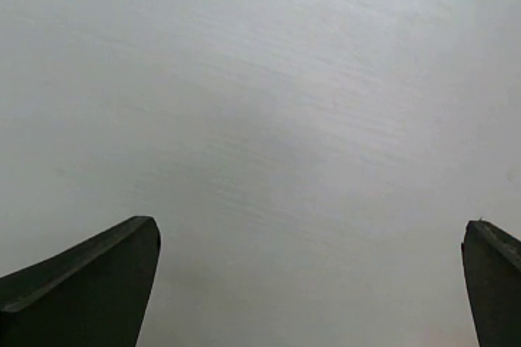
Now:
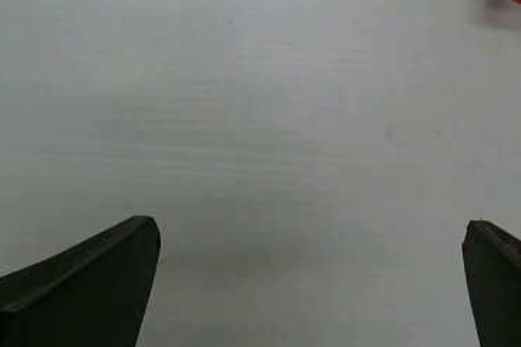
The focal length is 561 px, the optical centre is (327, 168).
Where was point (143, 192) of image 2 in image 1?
[317, 173]
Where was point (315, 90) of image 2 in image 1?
[463, 128]
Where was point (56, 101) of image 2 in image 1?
[277, 89]
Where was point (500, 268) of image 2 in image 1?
on the gripper
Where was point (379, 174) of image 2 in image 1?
[494, 206]
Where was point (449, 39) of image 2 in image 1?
out of view
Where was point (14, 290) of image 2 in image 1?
on the gripper
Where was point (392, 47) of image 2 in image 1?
out of view
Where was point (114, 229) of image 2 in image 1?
on the gripper
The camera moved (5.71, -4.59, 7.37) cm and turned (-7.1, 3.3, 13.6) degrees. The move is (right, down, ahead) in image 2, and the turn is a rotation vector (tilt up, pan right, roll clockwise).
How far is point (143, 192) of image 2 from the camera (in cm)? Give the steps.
Same point in image 1: (317, 173)
Lens distortion: small
Corrected for the turn = (317, 173) rotated by (7.1, -3.3, -13.6) degrees = (278, 110)
Shift in x = 278 - 143 = 135 px
Pixels from centre = 278 - 327 = -49 px
Depth = (focal length × move right - pixels from centre × move ahead) / shift = (561 × 5.71 - (-49) × 7.37) / 135 = (3203.31 - (-361.13)) / 135 = 3564.44 / 135 = 26.4 cm
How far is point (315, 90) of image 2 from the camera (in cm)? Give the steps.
Same point in image 1: (463, 128)
Lens distortion: small
Corrected for the turn = (463, 128) rotated by (7.1, -3.3, -13.6) degrees = (410, 31)
Shift in x = 410 - 315 = 95 px
Pixels from centre = 410 - 327 = 83 px
Depth = (focal length × move right - pixels from centre × move ahead) / shift = (561 × 5.71 - 83 × 7.37) / 95 = (3203.31 - 611.71) / 95 = 2591.6 / 95 = 27.3 cm
